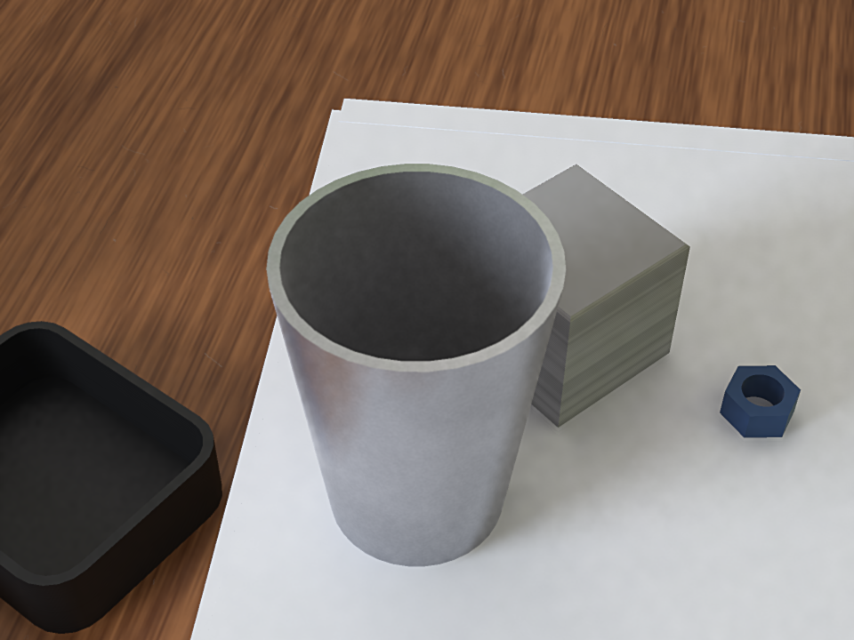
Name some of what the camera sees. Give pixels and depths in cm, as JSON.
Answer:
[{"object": "bin", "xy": [91, 477], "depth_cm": 88.4}]

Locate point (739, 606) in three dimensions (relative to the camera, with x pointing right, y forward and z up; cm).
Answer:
(8.2, 36.3, -7.6)

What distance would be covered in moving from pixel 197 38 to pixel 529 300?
939mm

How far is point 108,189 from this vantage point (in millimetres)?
1081

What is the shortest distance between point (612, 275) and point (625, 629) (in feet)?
0.32

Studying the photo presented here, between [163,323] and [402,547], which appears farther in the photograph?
[163,323]

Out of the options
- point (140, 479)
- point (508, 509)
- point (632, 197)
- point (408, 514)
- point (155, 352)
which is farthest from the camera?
point (155, 352)

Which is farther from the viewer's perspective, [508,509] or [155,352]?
[155,352]

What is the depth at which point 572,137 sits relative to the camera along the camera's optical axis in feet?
1.63

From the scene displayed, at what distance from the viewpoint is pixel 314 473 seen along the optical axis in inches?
15.47

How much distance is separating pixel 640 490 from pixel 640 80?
2.757 feet

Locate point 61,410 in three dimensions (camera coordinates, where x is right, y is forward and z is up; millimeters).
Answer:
(-244, 923, -60)

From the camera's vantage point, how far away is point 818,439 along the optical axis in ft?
1.32

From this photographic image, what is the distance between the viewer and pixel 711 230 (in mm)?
463

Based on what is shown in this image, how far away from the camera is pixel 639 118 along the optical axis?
114.5 cm

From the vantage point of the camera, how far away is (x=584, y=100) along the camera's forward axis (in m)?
1.16

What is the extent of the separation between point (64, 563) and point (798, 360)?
551mm

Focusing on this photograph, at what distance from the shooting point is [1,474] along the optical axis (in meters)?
0.89
